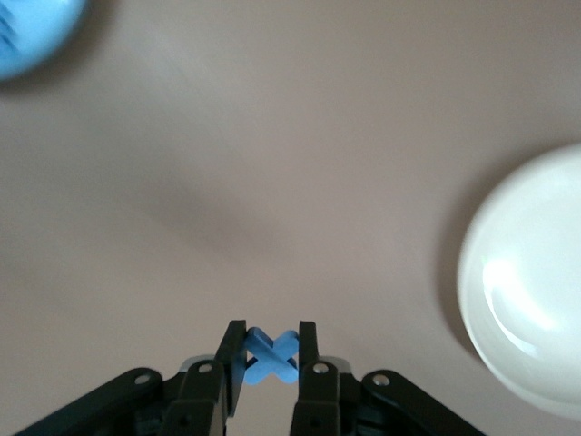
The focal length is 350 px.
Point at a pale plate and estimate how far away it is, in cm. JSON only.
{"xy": [536, 300], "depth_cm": 28.0}
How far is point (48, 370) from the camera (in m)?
0.312
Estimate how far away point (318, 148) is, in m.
0.287
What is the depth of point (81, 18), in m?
0.286
